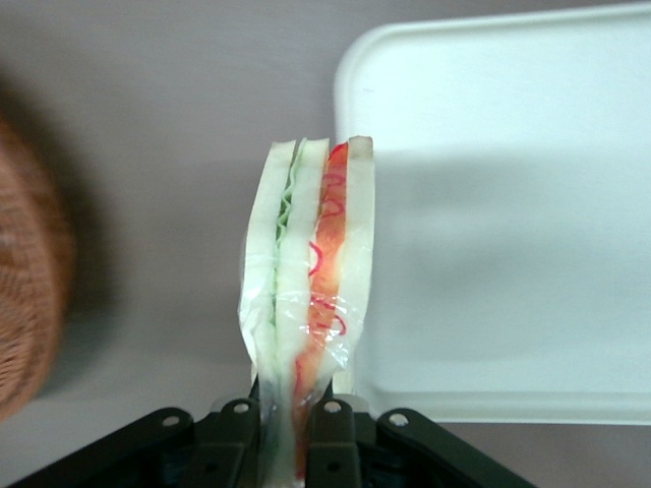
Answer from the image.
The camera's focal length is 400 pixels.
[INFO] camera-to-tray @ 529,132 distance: 23.2 centimetres
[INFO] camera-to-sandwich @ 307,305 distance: 12.4 centimetres
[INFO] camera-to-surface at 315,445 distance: 9.3 centimetres
